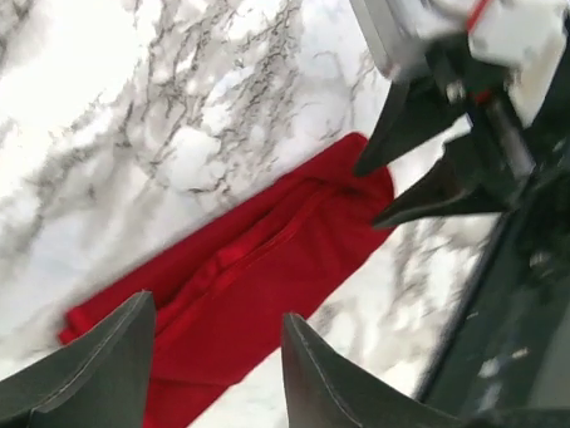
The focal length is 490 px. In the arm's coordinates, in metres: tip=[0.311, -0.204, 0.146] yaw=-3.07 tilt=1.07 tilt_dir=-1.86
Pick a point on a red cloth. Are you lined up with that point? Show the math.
Red cloth: pixel (268, 260)
Spot straight below the gripper: (96, 318)
Error right in the picture ≈ 0.105 m
Error up in the picture ≈ 0.035 m
Picture right, in the arm's axes = (cos(yaw), sin(yaw)) = (cos(-3.07), sin(-3.07)) = (-0.997, -0.072)
Picture up, in the arm's axes = (-sin(yaw), cos(yaw)) = (0.072, -0.997)
Move = error right * picture right + error up * picture up = 0.105 * (-0.997, -0.072) + 0.035 * (0.072, -0.997) = (-0.102, -0.042) m
Target = tip + move = (0.311, -0.204) + (-0.102, -0.042) = (0.209, -0.246) m
Distance to move = sqrt((-0.102)^2 + (-0.042)^2) = 0.110 m
Lined up (within 0.02 m)? 0.110 >= 0.02, so no
